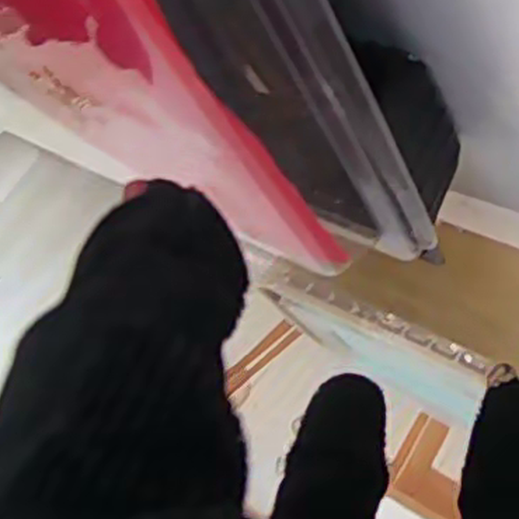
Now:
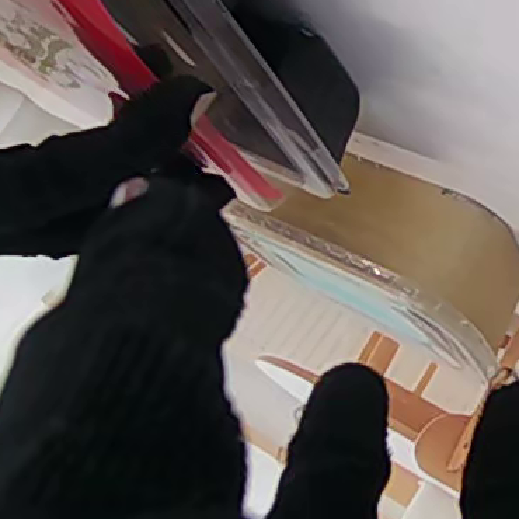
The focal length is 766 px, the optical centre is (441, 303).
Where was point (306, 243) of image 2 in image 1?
[380, 323]
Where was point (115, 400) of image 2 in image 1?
on the gripper
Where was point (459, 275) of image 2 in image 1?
out of view
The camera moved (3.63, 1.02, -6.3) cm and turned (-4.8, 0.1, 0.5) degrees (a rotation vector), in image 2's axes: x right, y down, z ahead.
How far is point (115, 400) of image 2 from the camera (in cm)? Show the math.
Match in image 1: it moves with the camera, so can't triangulate
Estimated depth: about 6.9 cm
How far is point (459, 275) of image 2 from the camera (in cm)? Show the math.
Match in image 1: out of view, so can't triangulate
Estimated depth: about 34.9 cm
